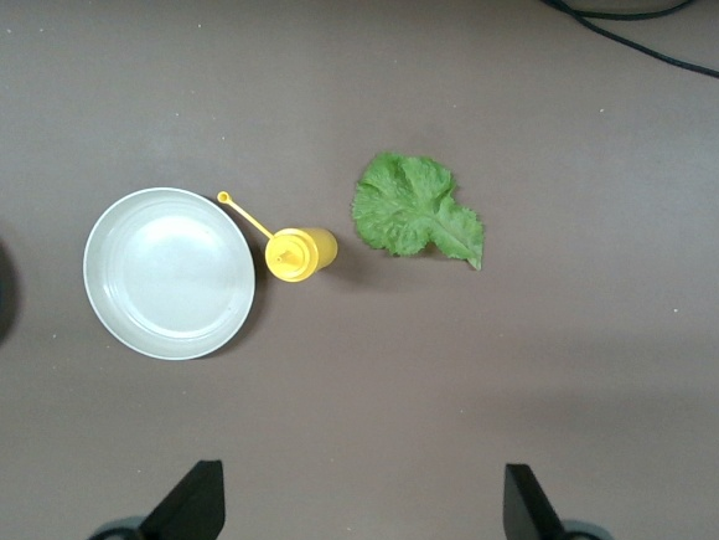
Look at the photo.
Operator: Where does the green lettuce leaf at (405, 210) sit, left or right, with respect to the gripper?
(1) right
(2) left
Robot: (1)
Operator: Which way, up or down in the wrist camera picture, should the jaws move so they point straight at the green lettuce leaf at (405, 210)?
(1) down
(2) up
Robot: (2)
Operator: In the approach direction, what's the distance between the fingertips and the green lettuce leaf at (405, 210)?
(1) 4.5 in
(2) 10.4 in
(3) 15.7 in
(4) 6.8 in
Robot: (3)
